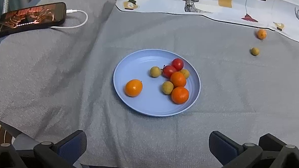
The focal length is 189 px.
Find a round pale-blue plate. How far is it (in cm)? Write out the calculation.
Location: (129, 59)
Opposite edges: (115, 68), (198, 98)
Apparent size = sqrt((198 - 115)^2 + (98 - 68)^2) = 88 px
Real size: about 19.2 cm
Depth = focal length * real size / apparent size = 189 * 19.2 / 88 = 41.2 cm
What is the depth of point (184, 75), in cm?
40.7
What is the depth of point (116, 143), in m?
0.333
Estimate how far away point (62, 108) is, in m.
0.296
